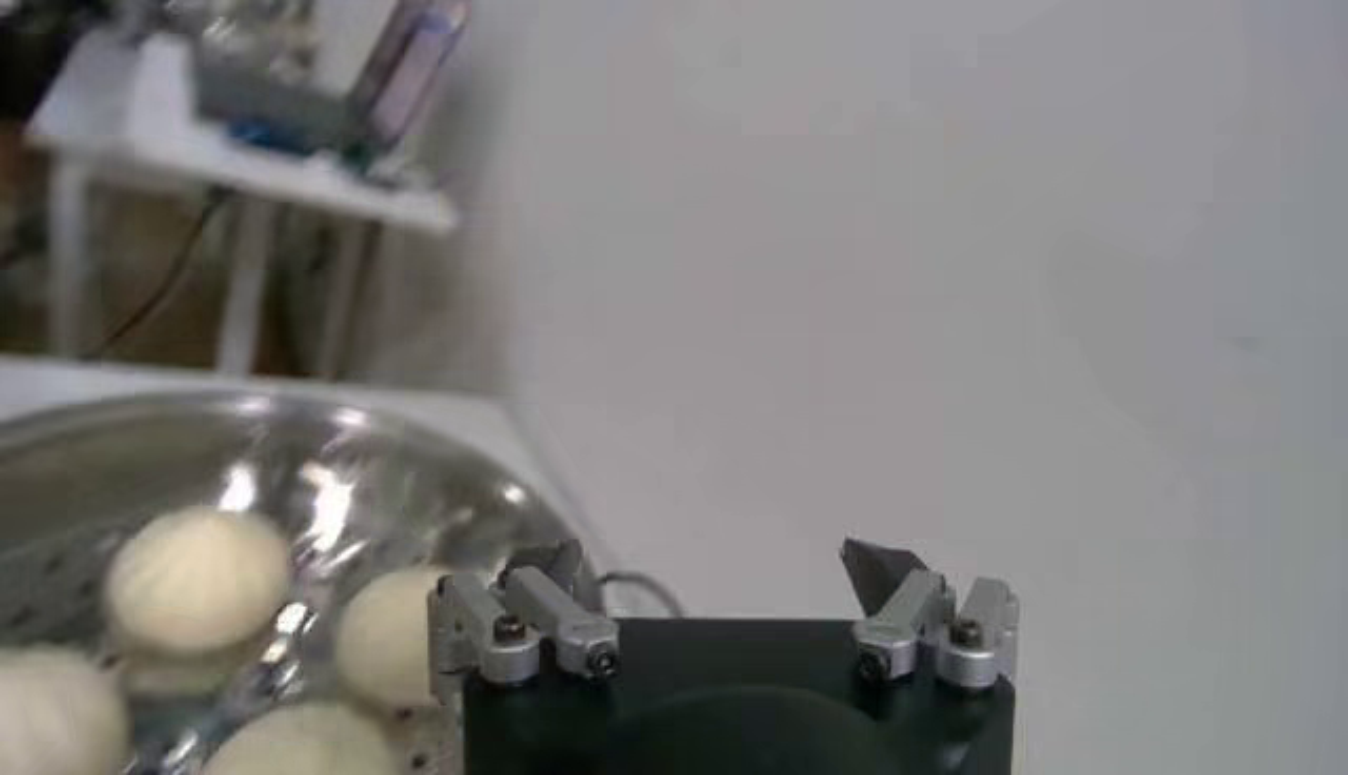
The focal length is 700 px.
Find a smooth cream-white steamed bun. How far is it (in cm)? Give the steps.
Location: (199, 573)
Opposite edges: (197, 508), (197, 653)
Apparent span = 653 - 508 = 145 px
Actual span ~ 6.9 cm
Distance from the camera = focal length * actual span / apparent span = 700 * 6.9 / 145 = 33.3 cm
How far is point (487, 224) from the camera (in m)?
1.13
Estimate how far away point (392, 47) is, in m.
1.20
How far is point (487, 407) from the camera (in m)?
0.96
